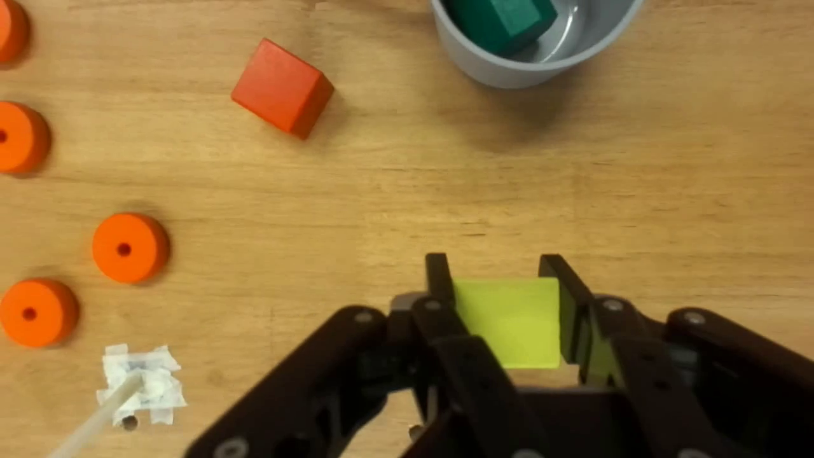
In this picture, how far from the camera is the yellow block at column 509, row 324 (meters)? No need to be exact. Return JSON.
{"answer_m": 0.15}

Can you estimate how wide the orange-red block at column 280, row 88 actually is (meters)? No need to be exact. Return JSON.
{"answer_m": 0.04}

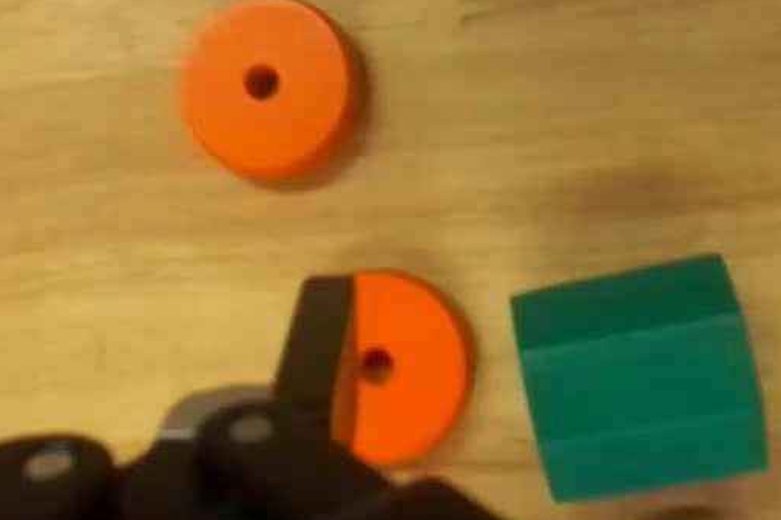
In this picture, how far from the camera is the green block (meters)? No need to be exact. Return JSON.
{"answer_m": 0.19}

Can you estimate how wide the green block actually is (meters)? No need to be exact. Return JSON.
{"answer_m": 0.04}

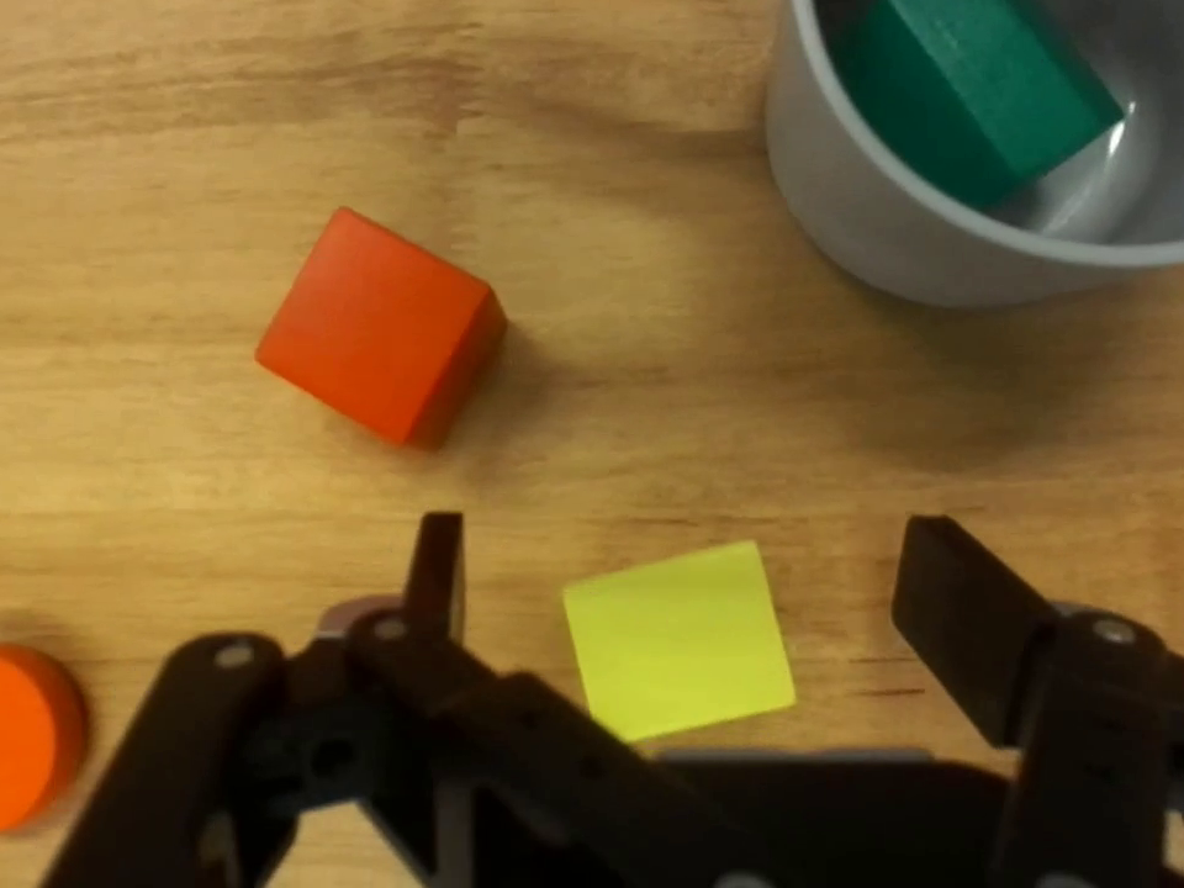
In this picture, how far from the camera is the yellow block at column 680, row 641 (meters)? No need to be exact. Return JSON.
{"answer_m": 0.15}

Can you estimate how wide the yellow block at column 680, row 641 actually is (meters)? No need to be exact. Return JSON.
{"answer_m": 0.03}

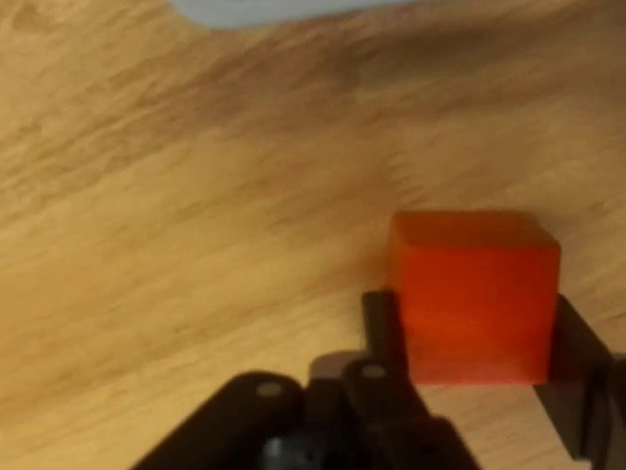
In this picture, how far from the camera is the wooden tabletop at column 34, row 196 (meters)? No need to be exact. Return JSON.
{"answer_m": 0.16}

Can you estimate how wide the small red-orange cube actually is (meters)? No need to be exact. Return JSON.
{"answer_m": 0.03}

